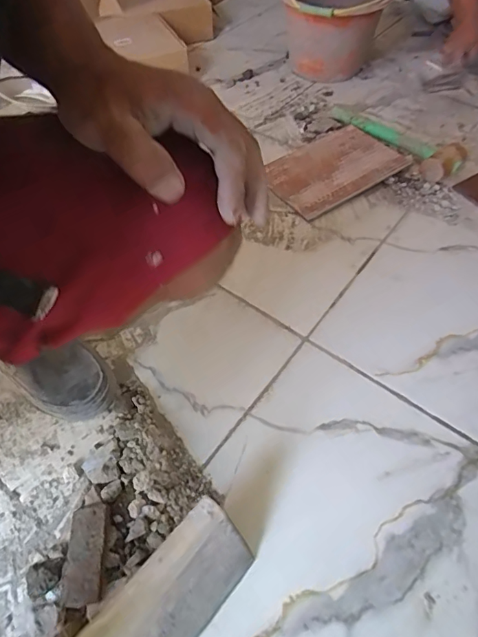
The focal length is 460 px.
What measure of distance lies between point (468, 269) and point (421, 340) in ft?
0.58

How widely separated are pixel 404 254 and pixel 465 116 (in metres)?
0.58

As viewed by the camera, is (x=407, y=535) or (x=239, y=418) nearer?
(x=407, y=535)

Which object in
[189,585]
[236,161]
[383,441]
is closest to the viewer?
[236,161]

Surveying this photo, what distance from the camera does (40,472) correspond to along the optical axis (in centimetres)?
59.8

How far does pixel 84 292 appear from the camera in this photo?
0.29 m

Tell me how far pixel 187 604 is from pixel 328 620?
150 millimetres

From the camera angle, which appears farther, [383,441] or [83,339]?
[83,339]

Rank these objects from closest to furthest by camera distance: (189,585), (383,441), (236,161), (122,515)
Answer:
(236,161)
(189,585)
(122,515)
(383,441)

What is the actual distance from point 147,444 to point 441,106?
3.504 feet

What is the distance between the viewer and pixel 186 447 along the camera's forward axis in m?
0.61

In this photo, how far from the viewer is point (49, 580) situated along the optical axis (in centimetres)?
52.0

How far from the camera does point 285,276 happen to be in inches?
30.22

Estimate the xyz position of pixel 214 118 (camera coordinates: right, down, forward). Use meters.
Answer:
(-0.015, -0.120, 0.262)

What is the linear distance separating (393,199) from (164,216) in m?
0.75

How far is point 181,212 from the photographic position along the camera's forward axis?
277 millimetres

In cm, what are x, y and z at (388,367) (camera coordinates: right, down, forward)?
(21.7, 6.8, 67.1)

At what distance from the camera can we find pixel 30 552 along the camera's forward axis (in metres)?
0.55

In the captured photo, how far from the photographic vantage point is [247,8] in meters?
1.60

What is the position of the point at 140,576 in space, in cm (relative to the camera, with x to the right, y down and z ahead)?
(-8.8, 22.8, 43.4)

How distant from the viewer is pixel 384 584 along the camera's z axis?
1.728 ft

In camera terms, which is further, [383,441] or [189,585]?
[383,441]

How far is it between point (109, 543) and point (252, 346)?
0.31m
